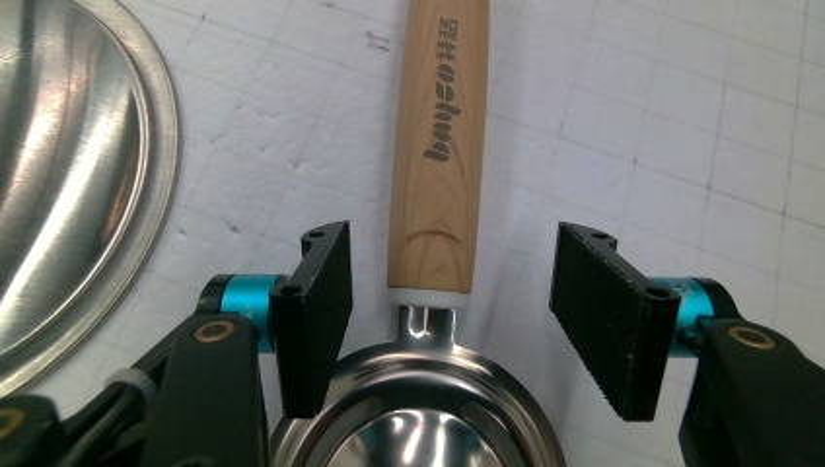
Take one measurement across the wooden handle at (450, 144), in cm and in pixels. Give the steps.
Actual span ≈ 2.1 cm
Opposite edges: (398, 141), (481, 147)
Span in the image = √((481 - 398)² + (147 - 141)²) = 83 px
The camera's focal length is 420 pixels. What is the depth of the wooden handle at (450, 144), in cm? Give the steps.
Distance from the camera = focal length · actual span / span in the image = 420 · 2.1 / 83 = 10.6 cm
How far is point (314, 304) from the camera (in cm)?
7.0
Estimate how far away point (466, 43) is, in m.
0.11
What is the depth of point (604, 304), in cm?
7.6
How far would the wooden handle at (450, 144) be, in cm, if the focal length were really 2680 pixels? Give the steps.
Distance from the camera = focal length · actual span / span in the image = 2680 · 2.1 / 83 = 67.8 cm
